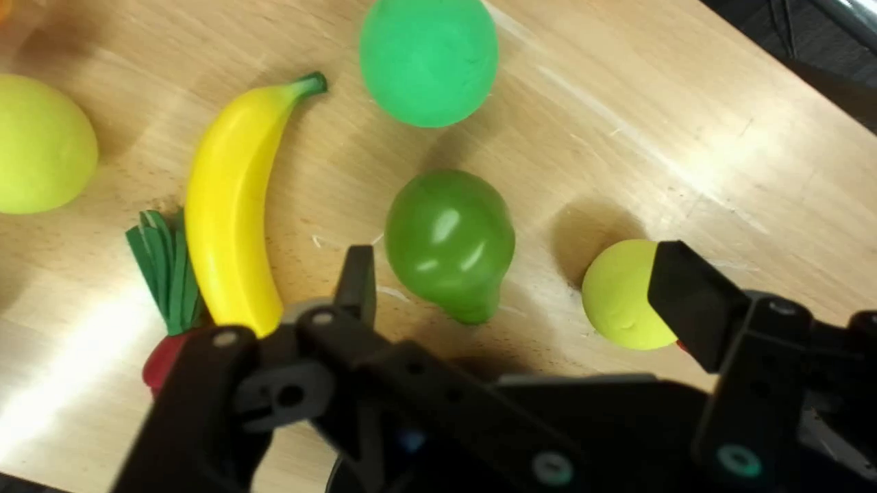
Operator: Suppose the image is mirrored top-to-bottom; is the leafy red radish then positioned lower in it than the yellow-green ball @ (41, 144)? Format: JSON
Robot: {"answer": "no"}
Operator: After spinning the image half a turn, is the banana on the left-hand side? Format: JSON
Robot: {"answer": "no"}
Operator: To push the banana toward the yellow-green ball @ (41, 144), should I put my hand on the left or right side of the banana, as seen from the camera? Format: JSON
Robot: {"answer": "right"}
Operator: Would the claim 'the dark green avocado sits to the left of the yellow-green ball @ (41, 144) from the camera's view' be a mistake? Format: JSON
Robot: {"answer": "yes"}
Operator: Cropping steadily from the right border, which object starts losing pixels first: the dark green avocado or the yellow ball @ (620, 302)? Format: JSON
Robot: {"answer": "the yellow ball"}
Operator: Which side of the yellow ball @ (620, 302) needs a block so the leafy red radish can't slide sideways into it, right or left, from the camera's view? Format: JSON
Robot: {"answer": "left"}
